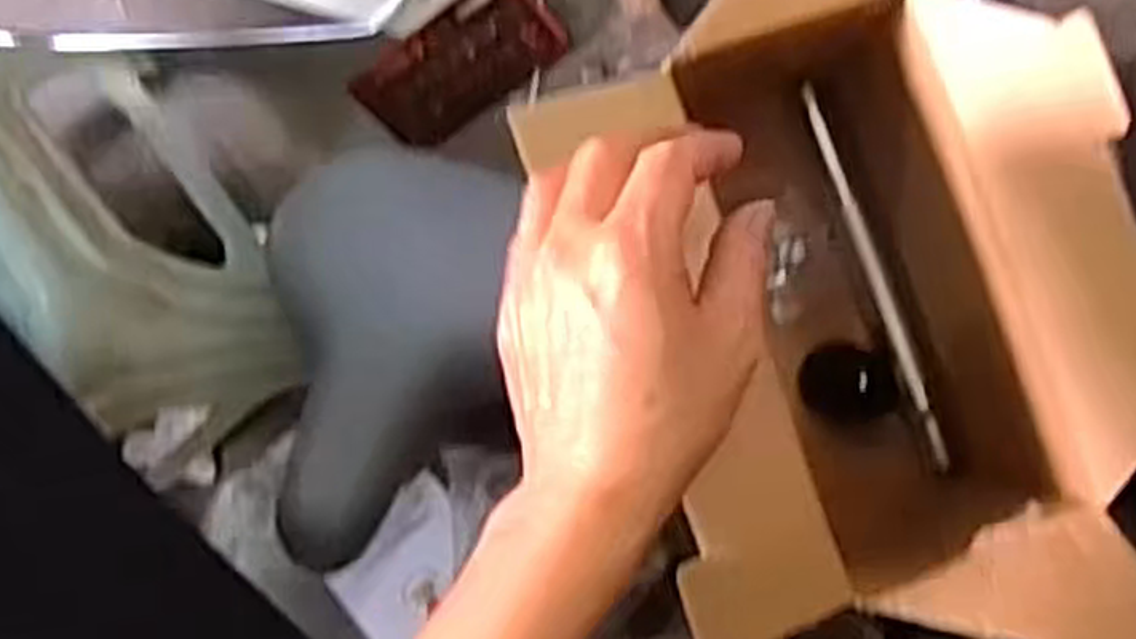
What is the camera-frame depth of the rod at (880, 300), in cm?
74.1
